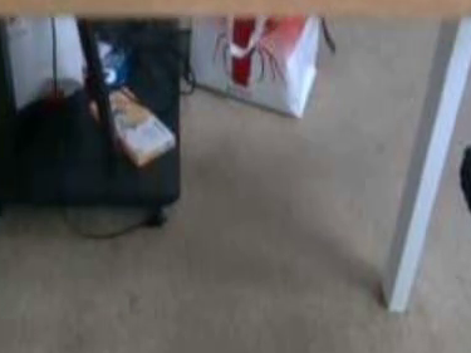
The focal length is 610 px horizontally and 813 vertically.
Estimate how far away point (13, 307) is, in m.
1.073
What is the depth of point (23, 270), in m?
1.132
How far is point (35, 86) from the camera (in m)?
1.234
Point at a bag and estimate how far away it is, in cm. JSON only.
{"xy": [256, 60], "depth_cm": 141.1}
